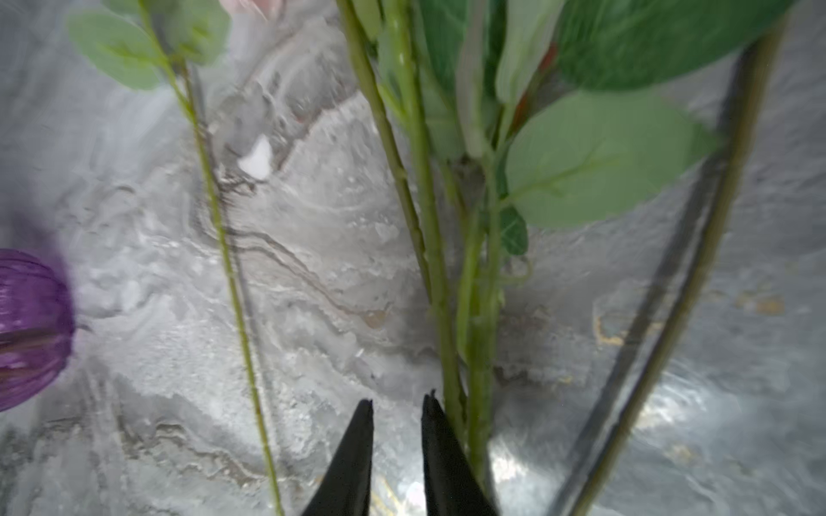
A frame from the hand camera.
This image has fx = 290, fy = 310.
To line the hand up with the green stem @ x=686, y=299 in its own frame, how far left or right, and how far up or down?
Shift 82 millimeters to the right and 39 millimeters up.
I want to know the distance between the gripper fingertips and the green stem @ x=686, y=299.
The gap is 91 millimeters.
